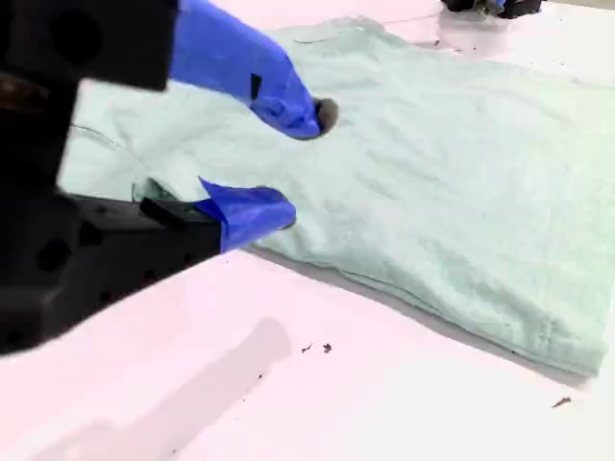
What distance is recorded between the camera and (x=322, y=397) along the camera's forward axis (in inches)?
5.36

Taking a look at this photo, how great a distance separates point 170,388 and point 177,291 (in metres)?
0.039

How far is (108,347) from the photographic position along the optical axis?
0.142 meters

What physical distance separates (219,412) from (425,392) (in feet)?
0.217

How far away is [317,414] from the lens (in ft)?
0.433

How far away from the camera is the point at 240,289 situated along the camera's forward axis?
0.162 metres

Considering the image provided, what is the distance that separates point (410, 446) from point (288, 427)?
3.7cm

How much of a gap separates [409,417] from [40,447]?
0.357 feet

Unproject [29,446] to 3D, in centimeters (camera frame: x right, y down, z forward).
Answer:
(-8.6, 7.1, 12.3)

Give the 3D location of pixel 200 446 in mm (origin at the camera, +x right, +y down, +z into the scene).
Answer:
(-38, 72, 124)

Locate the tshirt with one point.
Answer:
(432,192)

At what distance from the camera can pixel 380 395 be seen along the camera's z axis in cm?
13.7

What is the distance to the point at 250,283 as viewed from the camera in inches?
6.46

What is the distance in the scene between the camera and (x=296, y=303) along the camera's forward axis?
158mm

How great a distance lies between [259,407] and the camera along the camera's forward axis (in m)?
0.133
